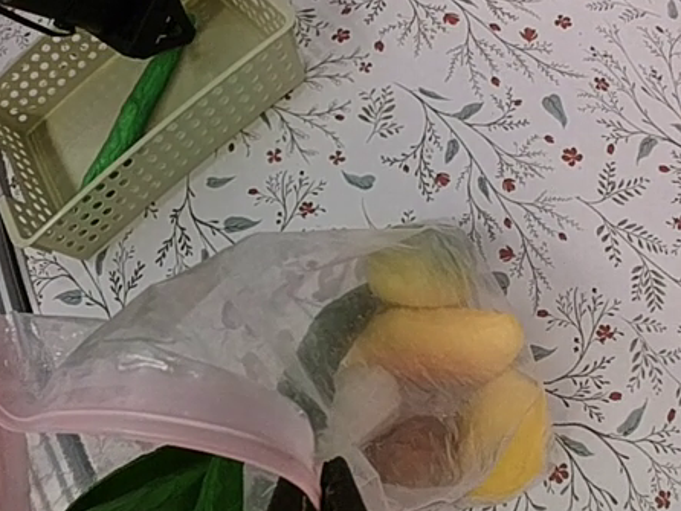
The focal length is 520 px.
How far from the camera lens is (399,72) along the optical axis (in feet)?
1.43

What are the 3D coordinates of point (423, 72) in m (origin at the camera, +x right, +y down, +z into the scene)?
(0.074, -0.159, 0.432)

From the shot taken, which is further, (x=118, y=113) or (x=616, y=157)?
(x=118, y=113)

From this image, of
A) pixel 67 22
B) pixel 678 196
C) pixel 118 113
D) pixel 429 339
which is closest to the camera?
pixel 429 339

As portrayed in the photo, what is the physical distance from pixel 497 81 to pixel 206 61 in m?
0.28

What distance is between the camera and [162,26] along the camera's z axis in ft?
1.30

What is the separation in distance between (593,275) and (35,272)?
491mm

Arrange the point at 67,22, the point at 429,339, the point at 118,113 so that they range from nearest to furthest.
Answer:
the point at 429,339, the point at 67,22, the point at 118,113

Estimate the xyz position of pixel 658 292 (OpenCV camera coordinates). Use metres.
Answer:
(0.244, 0.032, 0.349)

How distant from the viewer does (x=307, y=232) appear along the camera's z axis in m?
0.41

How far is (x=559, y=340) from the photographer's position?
1.165ft

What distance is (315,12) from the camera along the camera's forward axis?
0.47 m

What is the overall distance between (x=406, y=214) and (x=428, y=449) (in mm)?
180

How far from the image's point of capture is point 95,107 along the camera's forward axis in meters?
0.48

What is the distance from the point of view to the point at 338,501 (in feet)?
0.26

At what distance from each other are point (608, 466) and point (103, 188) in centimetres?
43.2

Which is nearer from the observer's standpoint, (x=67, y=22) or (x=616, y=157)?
(x=67, y=22)

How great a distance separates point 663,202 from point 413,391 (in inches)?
10.01

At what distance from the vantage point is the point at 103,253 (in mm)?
436

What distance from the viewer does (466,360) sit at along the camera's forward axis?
31.1cm

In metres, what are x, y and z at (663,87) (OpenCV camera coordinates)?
(0.293, -0.143, 0.390)

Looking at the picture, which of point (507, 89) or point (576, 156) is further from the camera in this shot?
point (507, 89)

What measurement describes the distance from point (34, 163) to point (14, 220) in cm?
11.8
